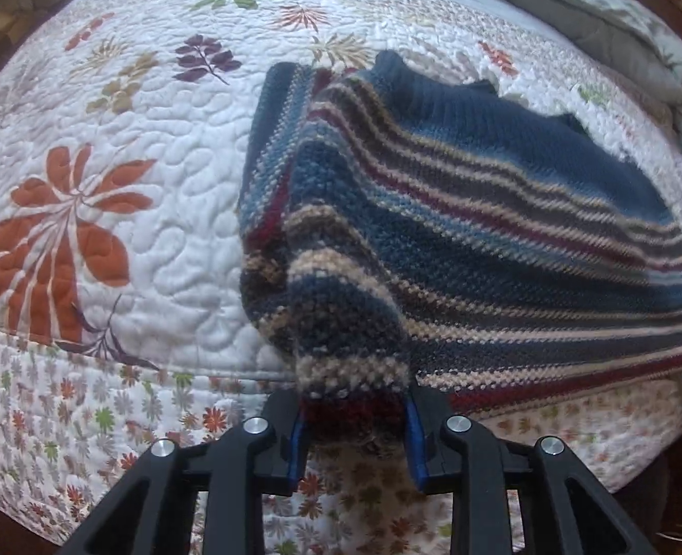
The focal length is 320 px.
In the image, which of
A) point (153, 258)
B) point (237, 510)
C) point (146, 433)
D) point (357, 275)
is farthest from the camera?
point (153, 258)

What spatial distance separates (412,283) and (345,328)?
6.3 centimetres

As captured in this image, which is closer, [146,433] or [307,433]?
[307,433]

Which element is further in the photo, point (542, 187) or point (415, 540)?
point (542, 187)

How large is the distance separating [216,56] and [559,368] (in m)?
0.375

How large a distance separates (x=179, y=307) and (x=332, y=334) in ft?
0.344

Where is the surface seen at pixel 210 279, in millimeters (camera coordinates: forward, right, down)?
(164, -73, 1)

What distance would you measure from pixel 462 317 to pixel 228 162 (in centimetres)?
17.3

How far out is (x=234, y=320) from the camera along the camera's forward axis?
0.531 feet

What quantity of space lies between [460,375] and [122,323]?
0.183 meters

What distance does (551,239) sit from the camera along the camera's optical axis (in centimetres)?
18.1

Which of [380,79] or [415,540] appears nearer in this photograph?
[415,540]

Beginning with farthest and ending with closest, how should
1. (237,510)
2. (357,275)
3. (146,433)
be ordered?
(146,433)
(357,275)
(237,510)

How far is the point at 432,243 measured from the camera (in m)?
0.156

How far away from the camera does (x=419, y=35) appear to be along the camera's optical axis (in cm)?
30.7

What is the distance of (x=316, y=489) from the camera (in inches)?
5.62

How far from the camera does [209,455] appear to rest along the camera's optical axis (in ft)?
0.210

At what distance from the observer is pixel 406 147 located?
180 millimetres

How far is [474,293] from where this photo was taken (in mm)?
158

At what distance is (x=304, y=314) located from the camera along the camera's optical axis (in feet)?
0.315

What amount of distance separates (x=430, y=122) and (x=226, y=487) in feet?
0.759

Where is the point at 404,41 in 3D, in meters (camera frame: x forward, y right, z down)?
(0.291, 0.071, -0.280)

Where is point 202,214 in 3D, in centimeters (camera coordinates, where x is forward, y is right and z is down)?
(17.4, -8.4, -3.8)
